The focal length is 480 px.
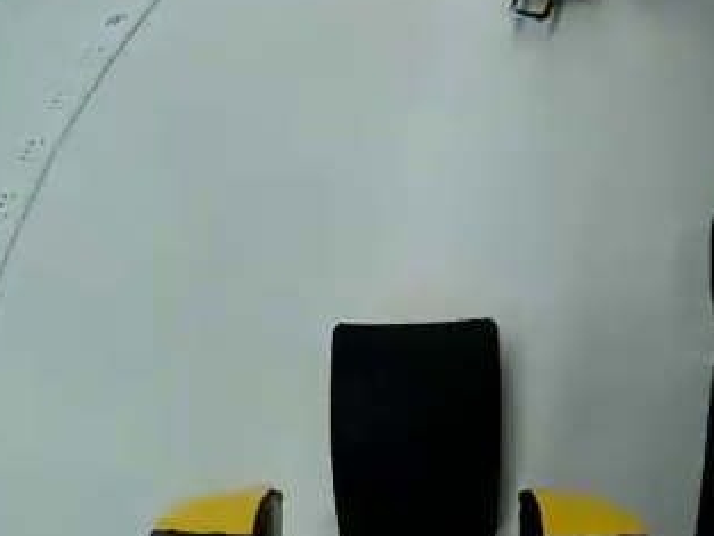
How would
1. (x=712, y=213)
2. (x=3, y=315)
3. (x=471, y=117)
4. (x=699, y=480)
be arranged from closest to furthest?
(x=699, y=480) < (x=712, y=213) < (x=471, y=117) < (x=3, y=315)

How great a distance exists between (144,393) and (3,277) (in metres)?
0.149

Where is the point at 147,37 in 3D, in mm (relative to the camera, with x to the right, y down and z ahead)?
(-154, -163, 296)

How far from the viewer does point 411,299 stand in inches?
6.90

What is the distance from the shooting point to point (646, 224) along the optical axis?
0.533 ft

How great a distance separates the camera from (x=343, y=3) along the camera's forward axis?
253 mm

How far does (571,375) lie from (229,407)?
126 millimetres

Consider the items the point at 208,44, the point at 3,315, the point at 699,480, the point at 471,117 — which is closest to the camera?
the point at 699,480

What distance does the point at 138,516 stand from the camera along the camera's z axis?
6.61 inches

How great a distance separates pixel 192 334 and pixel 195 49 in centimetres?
18.6

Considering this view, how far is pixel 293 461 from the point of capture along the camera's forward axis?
0.163 meters

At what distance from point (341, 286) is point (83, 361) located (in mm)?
132

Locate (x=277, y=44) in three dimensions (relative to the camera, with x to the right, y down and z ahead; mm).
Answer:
(-47, -126, 251)

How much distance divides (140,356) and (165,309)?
0.079 feet

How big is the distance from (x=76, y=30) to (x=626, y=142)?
1.421ft

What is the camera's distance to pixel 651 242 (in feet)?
0.522

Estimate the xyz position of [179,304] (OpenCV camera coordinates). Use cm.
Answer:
(-7.7, 1.6, 20.0)

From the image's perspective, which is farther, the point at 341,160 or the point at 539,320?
the point at 341,160

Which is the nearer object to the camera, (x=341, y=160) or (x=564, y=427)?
(x=564, y=427)

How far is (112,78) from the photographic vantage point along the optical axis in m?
0.286

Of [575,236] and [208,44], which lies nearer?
[575,236]

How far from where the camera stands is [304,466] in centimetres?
16.1

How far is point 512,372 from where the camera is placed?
0.156m
